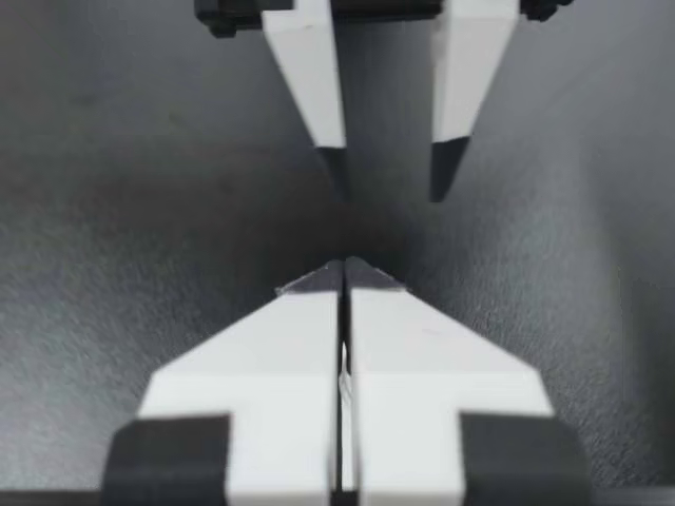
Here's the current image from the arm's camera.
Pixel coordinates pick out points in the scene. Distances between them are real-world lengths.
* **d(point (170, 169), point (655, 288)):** 0.244 metres
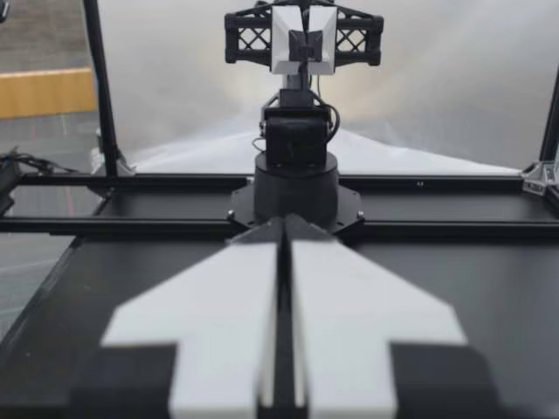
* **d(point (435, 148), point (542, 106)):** 0.166 metres
